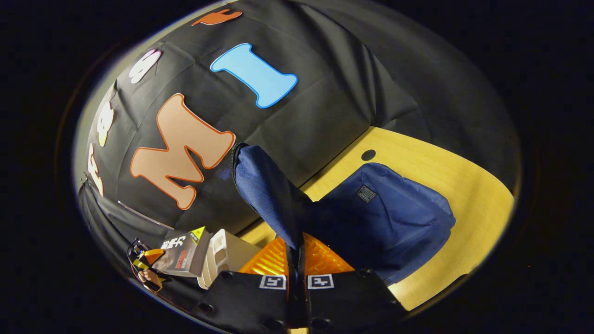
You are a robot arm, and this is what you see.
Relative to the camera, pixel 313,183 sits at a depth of 49.9 cm.
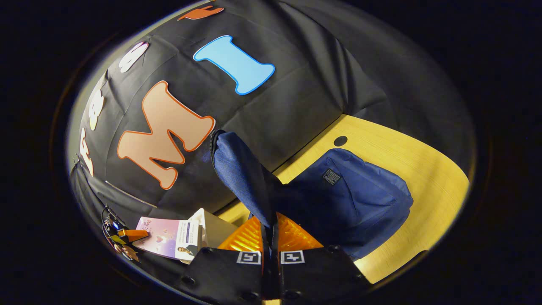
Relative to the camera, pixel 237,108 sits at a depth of 35.7 cm.
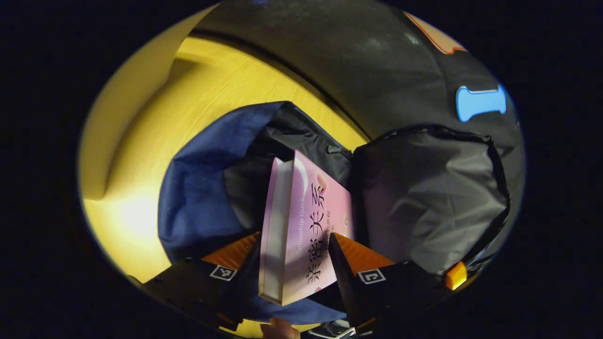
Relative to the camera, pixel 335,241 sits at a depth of 13.6 cm.
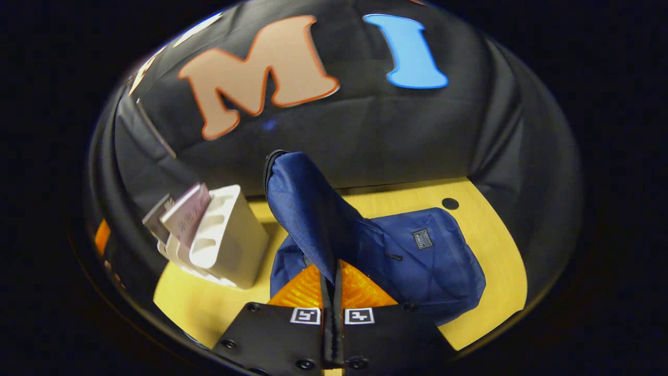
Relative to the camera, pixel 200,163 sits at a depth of 35.7 cm.
